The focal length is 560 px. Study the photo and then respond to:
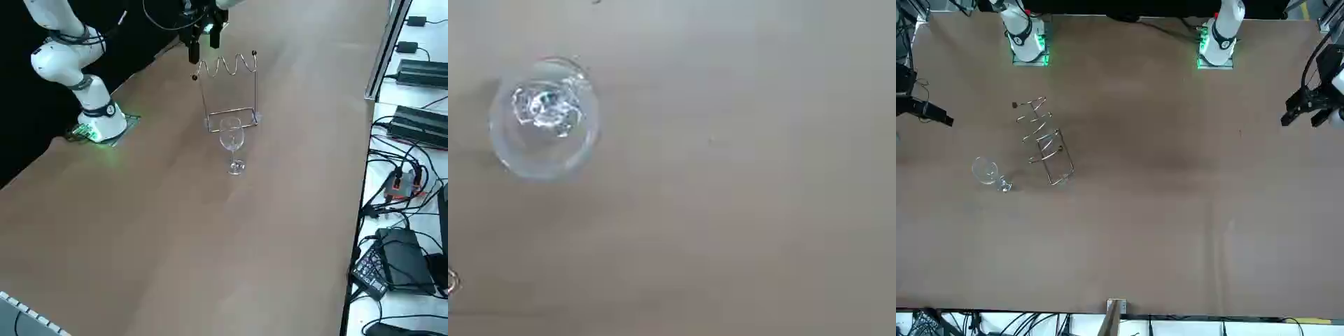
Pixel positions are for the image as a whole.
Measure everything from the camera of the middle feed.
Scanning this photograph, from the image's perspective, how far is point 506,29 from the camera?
51.4 centimetres

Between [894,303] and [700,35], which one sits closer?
[700,35]

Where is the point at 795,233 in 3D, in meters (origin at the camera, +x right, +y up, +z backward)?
(0.127, -0.070, -0.608)

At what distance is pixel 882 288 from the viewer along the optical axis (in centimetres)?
64.1

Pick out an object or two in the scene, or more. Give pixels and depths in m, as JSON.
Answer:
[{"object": "upright goblet", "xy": [545, 120], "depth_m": 0.538}, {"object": "table", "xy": [810, 74], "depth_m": 0.570}]

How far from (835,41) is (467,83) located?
0.350 m

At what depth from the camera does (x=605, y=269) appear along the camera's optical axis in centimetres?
58.3

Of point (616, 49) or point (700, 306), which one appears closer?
point (616, 49)

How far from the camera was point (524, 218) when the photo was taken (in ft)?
1.826

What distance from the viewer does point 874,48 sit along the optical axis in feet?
1.883

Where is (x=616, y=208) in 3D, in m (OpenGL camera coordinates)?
(-0.058, -0.042, -0.570)

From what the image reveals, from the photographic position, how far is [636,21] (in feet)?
1.745

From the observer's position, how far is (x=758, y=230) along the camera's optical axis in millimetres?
601

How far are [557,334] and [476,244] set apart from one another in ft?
0.436

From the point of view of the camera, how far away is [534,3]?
1.682ft

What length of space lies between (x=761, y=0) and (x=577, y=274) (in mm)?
321

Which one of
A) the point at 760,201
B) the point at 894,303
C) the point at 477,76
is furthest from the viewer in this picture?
the point at 894,303

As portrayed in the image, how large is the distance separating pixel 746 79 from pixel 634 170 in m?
0.139
